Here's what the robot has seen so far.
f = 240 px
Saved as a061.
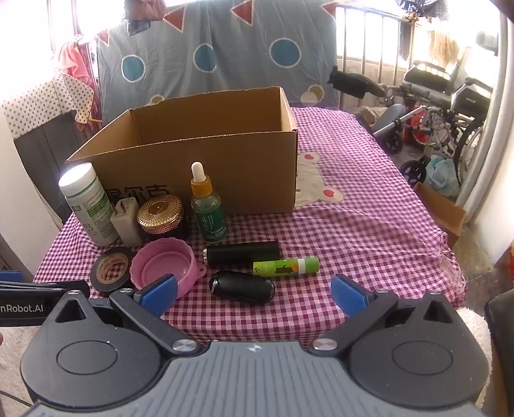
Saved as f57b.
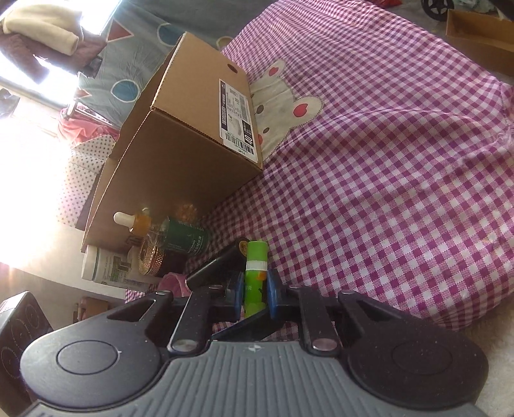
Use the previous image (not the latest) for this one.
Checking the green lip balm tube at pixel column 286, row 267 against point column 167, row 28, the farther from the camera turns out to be point column 167, row 28.
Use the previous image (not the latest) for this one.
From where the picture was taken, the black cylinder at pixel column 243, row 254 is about 23.3 centimetres away.
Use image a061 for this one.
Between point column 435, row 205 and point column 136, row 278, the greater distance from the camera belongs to point column 435, row 205.
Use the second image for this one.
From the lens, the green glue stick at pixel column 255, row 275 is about 13.0 centimetres away.
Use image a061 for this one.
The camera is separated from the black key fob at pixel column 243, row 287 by 20.9 centimetres.
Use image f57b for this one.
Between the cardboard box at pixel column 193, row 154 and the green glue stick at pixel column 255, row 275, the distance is 10.6 centimetres.
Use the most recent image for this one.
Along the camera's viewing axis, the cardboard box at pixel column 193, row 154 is 17.7 centimetres out.
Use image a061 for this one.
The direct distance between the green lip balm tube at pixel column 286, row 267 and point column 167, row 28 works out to 165.8 centimetres.
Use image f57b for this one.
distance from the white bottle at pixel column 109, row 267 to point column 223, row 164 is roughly 22.1 centimetres
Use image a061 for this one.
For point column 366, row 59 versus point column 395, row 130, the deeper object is point column 366, row 59.
